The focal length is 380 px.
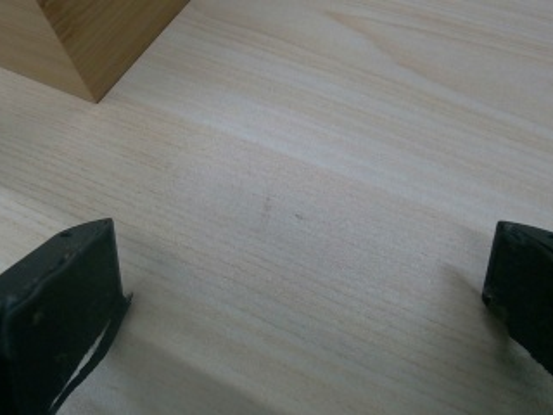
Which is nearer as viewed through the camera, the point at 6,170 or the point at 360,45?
the point at 6,170

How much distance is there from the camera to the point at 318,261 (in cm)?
10.1

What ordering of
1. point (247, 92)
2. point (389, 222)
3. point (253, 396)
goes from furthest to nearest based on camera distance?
point (247, 92)
point (389, 222)
point (253, 396)

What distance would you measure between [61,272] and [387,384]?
7.4cm

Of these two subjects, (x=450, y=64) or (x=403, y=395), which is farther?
(x=450, y=64)

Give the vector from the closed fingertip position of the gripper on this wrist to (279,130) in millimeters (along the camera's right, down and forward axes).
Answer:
(-5, -31, 8)

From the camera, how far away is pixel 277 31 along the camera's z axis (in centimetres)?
14.1

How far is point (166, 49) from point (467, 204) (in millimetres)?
114

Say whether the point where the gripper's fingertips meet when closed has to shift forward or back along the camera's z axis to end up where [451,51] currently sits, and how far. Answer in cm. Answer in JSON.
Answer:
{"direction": "forward", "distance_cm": 2.5}

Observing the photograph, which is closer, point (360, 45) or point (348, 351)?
point (348, 351)

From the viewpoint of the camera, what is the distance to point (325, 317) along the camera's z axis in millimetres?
94

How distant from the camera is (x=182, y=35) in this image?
0.140 meters

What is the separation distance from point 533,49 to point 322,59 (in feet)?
0.256

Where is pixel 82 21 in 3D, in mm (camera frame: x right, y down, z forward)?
(-57, -54, 107)

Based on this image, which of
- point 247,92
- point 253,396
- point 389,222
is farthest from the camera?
point 247,92

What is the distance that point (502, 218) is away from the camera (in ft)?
0.353

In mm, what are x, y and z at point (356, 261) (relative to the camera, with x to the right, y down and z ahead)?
(21, 15, 101)

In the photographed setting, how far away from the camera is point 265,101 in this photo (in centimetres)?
12.6

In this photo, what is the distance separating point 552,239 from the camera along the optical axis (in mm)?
70

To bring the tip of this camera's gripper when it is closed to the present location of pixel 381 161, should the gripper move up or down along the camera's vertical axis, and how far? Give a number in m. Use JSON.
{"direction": "up", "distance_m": 0.020}

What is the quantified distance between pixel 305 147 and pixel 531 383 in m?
0.083

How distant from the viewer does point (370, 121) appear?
4.82 inches

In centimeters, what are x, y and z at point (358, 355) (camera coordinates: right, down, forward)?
(2.0, 3.5, 9.0)

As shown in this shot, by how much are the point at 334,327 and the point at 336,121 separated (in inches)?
2.54

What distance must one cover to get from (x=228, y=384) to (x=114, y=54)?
10.8cm

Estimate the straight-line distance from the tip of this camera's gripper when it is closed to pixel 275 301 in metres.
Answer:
0.025

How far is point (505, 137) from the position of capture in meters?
0.121
